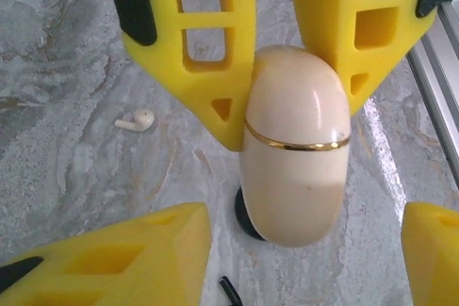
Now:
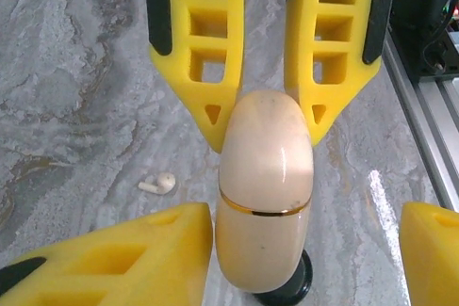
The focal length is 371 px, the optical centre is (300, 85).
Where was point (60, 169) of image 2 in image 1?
[30, 110]
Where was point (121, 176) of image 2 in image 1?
[96, 114]
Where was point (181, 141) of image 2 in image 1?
hidden
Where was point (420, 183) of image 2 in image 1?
[415, 110]
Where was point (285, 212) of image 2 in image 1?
moved
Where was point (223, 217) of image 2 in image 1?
moved
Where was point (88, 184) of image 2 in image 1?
[61, 123]
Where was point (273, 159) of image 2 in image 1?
moved
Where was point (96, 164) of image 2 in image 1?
[68, 103]
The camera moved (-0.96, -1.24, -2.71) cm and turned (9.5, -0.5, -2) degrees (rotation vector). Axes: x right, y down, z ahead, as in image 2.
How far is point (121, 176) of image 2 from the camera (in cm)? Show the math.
Same point in image 1: (96, 114)
Lens distortion: small
With the camera's turn undone = (96, 114) rotated by (-9.5, 0.5, 2) degrees = (93, 170)
Shift in x = 93 - 121 = -28 px
Pixels from centre = 93 - 300 = -207 px
Depth = (focal length × move right - pixels from centre × move ahead) / shift = (371 × (-0.96) - (-207) × (-2.71)) / (-28) = (-356.16 - 560.97) / (-28) = -917.13 / (-28) = 32.8 cm
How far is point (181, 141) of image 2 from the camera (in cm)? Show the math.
Same point in image 1: hidden, so can't triangulate
Depth ≈ 34.9 cm
